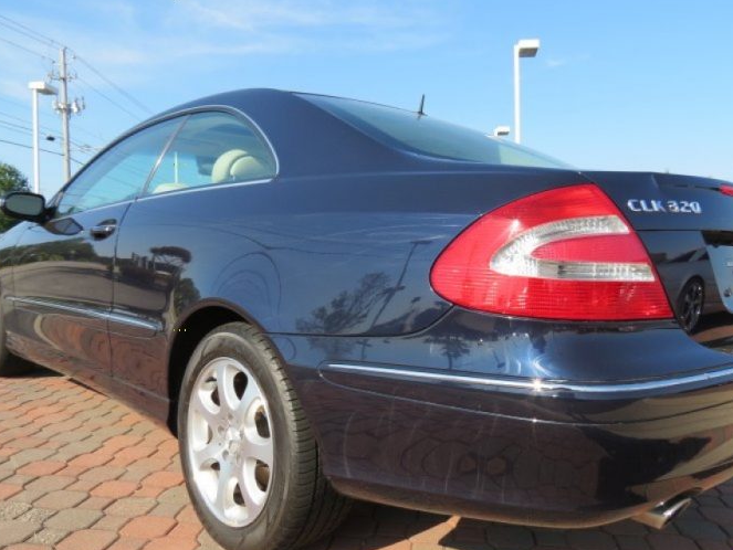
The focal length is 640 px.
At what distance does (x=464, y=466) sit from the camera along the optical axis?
1.51 m

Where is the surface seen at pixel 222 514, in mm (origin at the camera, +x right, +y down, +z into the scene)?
(-467, 780, 2095)

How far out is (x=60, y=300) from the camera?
3.22 m

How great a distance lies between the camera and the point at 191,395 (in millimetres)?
2237

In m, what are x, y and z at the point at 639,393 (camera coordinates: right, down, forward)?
(0.61, 0.27, 1.40)

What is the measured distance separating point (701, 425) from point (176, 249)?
179cm

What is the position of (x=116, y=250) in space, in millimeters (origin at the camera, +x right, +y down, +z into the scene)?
(-1056, -106, 2741)

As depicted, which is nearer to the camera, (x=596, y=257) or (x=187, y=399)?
(x=596, y=257)

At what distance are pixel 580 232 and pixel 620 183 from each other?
20 cm

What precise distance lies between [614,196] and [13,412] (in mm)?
3536

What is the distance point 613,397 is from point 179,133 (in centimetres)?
221

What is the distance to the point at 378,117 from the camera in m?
2.41

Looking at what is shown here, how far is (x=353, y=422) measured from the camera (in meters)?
1.68

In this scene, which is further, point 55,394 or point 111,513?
point 55,394

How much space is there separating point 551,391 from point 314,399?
26.2 inches

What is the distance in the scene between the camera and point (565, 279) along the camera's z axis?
148 cm

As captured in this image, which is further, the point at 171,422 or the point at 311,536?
the point at 171,422

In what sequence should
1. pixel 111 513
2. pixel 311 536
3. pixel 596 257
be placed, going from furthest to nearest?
1. pixel 111 513
2. pixel 311 536
3. pixel 596 257

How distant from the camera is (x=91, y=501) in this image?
2.50 meters

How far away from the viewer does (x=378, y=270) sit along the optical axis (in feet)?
5.51

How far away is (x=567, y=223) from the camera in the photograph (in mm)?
1519

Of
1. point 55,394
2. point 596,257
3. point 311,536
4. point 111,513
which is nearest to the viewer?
point 596,257

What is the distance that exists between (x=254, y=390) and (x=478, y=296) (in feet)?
2.75
